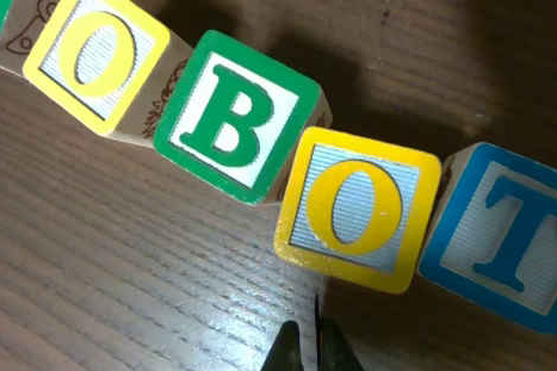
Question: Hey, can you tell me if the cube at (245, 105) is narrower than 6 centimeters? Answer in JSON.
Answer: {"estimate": true}

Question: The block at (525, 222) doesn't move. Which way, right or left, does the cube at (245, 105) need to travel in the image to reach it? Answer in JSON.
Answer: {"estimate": "right"}

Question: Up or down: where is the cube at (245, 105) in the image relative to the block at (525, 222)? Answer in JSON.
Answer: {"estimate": "up"}

